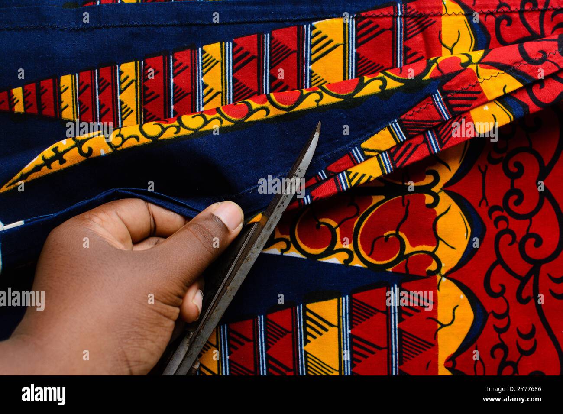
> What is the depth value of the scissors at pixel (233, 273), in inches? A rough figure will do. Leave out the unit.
11
